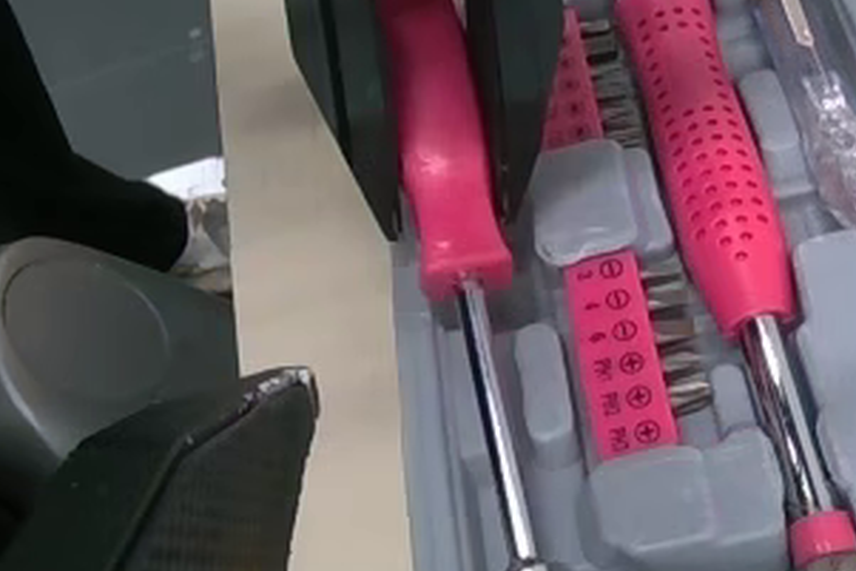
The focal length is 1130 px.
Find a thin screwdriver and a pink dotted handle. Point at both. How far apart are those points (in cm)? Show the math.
Thin screwdriver: at (848, 163), depth ~ 23.9 cm
Pink dotted handle: at (729, 225), depth ~ 23.0 cm
Offset in the image plane ~ 3.0 cm
Depth offset = 23.9 - 23.0 = 0.9 cm
Distance = sqrt(offset in the image plane**2 + depth offset**2) = sqrt(3.0**2 + 0.9**2) = 3.1 cm
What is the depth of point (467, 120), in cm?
21.7
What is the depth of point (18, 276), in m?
0.355
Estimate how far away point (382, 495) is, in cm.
22.9
